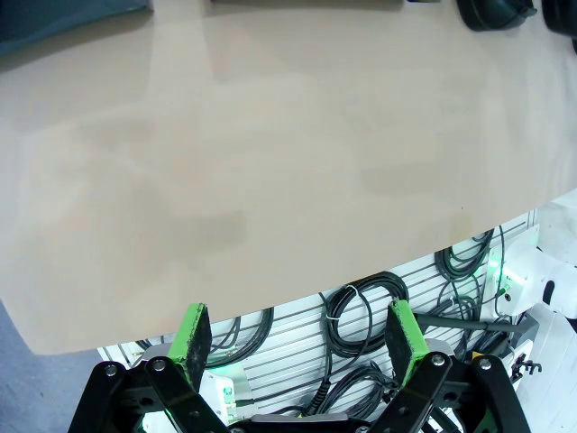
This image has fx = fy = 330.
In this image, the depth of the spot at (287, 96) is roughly 30.1 cm.
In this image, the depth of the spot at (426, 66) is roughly 33.5 cm.
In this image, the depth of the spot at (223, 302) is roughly 34.2 cm.
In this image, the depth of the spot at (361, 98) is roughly 32.4 cm.
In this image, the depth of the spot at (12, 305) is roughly 26.7 cm.
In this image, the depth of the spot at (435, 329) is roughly 67.5 cm.
